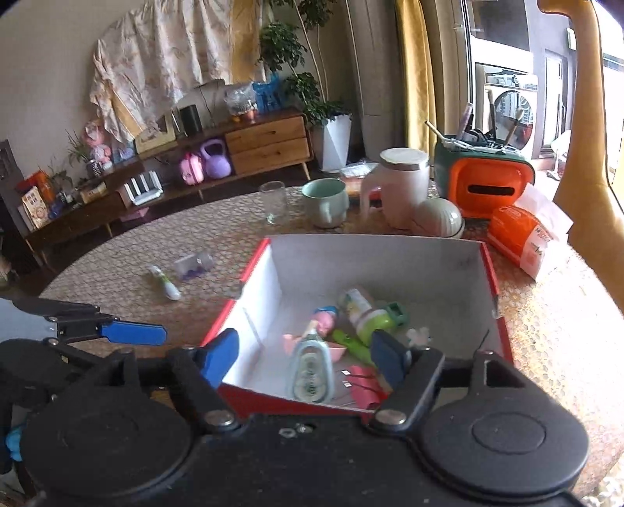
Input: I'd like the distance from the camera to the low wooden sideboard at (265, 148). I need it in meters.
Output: 1.71 m
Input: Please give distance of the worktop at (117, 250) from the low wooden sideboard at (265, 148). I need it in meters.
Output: 1.28 m
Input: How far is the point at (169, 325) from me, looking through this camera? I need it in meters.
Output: 0.43 m
